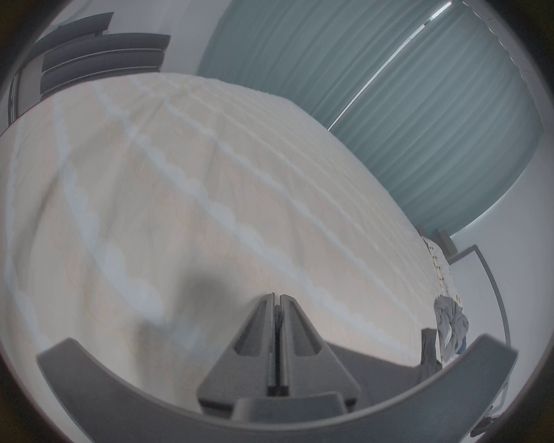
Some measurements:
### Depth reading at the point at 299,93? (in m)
1.018

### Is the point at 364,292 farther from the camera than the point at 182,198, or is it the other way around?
point at 364,292

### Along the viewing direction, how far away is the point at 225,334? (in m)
0.069

